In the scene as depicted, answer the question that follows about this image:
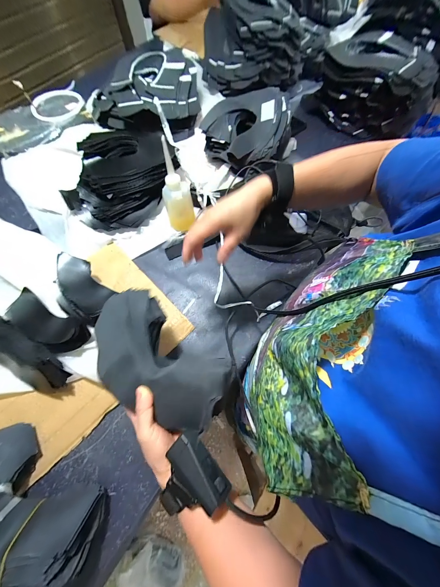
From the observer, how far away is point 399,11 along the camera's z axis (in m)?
0.588

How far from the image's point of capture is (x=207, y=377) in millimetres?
266

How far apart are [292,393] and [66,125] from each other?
90.5 centimetres

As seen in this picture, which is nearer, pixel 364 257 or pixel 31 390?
pixel 364 257

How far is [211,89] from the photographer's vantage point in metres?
0.703

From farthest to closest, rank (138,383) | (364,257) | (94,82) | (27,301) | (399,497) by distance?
(94,82)
(27,301)
(138,383)
(364,257)
(399,497)

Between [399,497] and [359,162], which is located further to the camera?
[359,162]

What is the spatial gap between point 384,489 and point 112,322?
30.1 cm

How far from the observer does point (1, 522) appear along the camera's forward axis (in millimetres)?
262

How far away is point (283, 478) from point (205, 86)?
0.966 m

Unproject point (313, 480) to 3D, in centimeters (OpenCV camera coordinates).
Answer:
(6.4, 12.8, 15.0)

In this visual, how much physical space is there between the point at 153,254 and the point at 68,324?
0.702 ft

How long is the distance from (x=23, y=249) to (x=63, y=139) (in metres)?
0.382

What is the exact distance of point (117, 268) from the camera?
48.1 centimetres

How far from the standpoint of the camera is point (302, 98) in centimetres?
72.5

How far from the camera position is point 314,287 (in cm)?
25.1

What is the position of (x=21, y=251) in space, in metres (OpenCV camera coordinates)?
(-0.407, -0.087, 0.450)

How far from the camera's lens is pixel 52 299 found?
1.424ft

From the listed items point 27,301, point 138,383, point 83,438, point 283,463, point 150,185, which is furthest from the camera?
point 150,185

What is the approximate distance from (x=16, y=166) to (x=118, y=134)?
32.7cm

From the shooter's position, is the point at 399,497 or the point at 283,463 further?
the point at 283,463

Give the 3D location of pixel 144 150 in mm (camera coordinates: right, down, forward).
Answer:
(-179, -340, 523)

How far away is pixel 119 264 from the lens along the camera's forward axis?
48.4 cm
